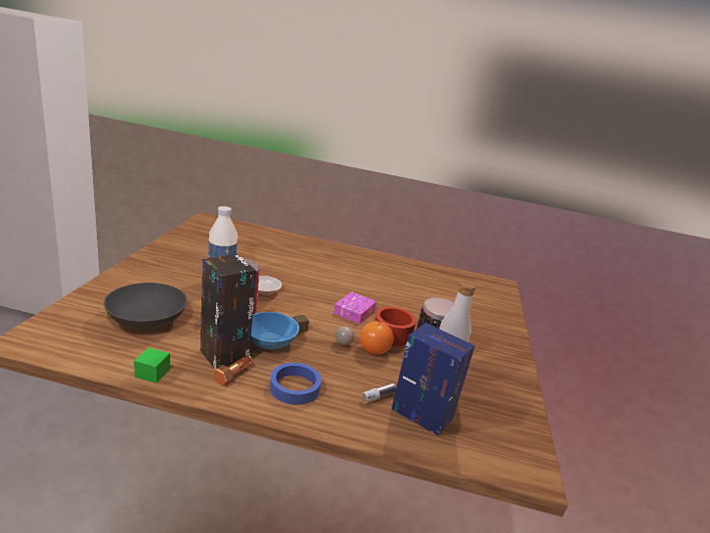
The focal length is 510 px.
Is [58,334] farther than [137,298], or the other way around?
[137,298]

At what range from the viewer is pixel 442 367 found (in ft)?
2.82

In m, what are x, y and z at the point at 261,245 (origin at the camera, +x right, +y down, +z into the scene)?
(-0.281, -0.061, 1.539)

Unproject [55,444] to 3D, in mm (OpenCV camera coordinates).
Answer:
(-937, 557, 1586)

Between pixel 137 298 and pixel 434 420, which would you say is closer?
pixel 434 420

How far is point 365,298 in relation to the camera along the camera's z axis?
4.193 feet

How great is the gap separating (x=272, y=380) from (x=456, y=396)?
33.5cm

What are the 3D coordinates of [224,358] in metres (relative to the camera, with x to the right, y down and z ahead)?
(-0.249, 0.176, 0.973)

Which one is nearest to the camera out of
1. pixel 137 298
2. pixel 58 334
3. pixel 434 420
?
pixel 434 420

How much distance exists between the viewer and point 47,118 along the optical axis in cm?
183.1

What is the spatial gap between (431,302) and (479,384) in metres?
0.20

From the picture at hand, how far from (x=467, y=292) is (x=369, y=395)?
10.44 inches

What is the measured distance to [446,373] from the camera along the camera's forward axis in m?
0.86

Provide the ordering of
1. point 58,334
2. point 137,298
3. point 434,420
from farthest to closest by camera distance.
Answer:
point 137,298 > point 58,334 > point 434,420

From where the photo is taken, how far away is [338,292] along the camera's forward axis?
1342 mm

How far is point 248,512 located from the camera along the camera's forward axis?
1.47 metres

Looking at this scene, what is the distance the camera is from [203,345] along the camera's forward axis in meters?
1.00

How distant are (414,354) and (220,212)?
1.920 ft

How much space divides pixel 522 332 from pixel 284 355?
62.8cm

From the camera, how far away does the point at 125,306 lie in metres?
1.10

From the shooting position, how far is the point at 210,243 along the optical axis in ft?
3.98

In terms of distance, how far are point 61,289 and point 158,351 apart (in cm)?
143.9

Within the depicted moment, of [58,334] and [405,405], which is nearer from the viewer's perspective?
[405,405]
